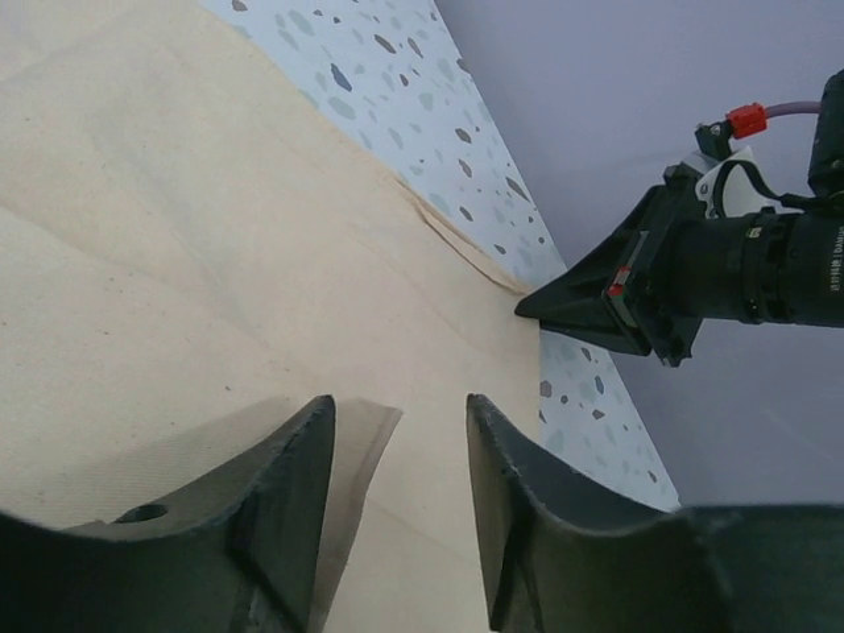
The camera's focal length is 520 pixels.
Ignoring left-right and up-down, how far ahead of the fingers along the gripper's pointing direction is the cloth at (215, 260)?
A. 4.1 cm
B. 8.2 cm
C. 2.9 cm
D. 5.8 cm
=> B. 8.2 cm
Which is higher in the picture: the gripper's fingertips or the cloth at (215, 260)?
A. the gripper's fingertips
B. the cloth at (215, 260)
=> B. the cloth at (215, 260)
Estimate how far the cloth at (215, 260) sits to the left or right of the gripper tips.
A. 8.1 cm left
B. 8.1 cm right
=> A. 8.1 cm left
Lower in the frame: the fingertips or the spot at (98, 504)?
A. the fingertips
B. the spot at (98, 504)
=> B. the spot at (98, 504)
